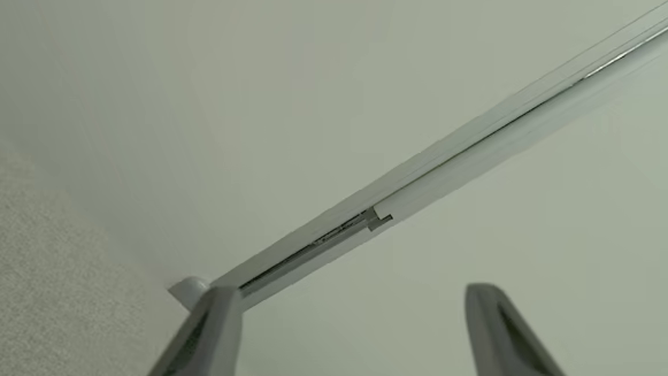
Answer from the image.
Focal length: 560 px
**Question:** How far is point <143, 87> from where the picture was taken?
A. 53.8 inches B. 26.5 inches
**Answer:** B.

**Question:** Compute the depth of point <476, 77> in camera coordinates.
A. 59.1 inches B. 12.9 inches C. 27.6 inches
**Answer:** C.

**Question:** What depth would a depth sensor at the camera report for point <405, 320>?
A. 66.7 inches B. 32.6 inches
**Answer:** B.

